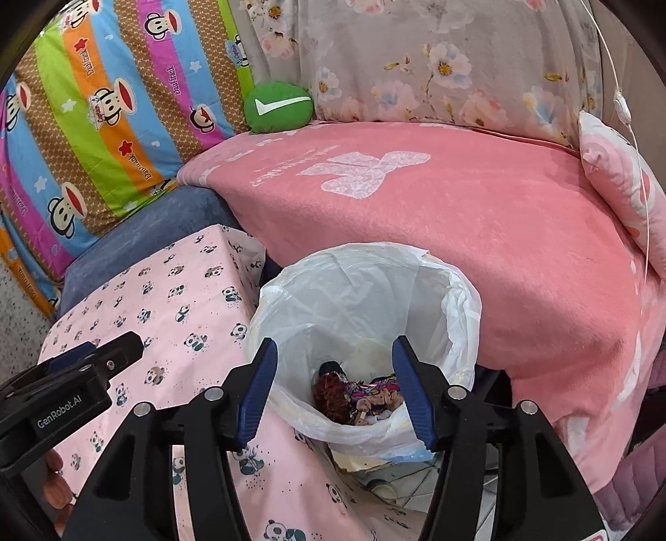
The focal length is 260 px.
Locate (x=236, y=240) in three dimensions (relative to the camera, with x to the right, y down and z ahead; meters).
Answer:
(-0.248, -0.100, 0.612)

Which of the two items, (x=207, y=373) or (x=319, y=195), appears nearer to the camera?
(x=207, y=373)

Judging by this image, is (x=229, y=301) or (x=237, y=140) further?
(x=237, y=140)

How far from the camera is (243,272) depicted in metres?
0.527

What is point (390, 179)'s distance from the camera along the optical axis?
45.0 centimetres

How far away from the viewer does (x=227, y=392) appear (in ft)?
0.257

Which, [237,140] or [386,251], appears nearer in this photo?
[386,251]

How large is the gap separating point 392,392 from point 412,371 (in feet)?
0.947

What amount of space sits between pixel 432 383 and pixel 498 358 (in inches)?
13.25

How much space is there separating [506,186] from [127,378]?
696 mm

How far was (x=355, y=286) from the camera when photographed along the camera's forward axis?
38.9 cm

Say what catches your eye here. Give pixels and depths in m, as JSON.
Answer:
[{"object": "sofa", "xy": [479, 233], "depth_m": 0.304}, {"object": "trash", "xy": [358, 395], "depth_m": 0.346}]

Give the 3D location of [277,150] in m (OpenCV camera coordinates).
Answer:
(-0.190, -0.431, 0.768)

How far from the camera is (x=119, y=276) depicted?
1.544ft

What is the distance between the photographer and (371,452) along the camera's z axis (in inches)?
8.62

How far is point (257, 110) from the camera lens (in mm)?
1046

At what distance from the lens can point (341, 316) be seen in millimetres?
421

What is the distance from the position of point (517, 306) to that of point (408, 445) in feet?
0.668
